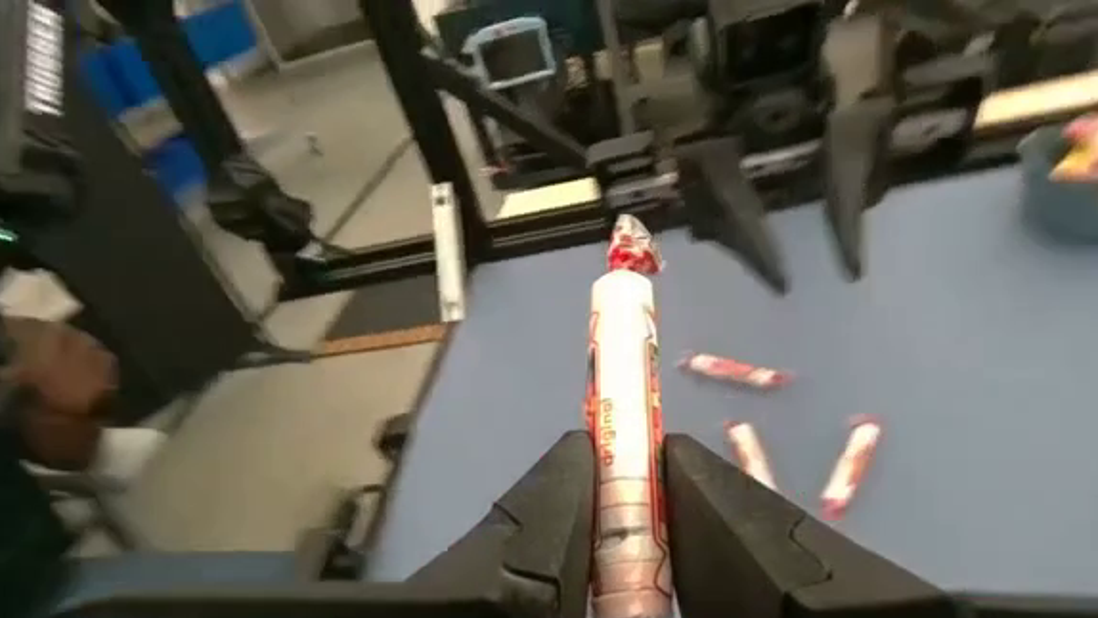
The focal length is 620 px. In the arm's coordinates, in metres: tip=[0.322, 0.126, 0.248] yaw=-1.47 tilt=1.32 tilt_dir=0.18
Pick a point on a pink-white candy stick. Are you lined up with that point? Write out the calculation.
Pink-white candy stick: at (624, 429)
Spot straight below the gripper: (634, 451)
Error right in the image ~ 0.000 m
Error up in the image ~ -0.001 m
Image right, in the arm's axes = (cos(yaw), sin(yaw)) = (cos(-1.47), sin(-1.47)) = (0.101, -0.995)
Image up, in the arm's axes = (-sin(yaw), cos(yaw)) = (0.995, 0.101)
Move = error right * image right + error up * image up = 0.000 * (0.101, -0.995) + (-0.001) * (0.995, 0.101) = (-0.001, 0.000) m
Goal = tip + move = (0.322, 0.126) + (-0.001, 0.000) = (0.321, 0.126) m
Distance to move = sqrt((-0.001)**2 + 0.000**2) = 0.001 m
Lined up (within 0.02 m)? 0.001 < 0.02, so yes
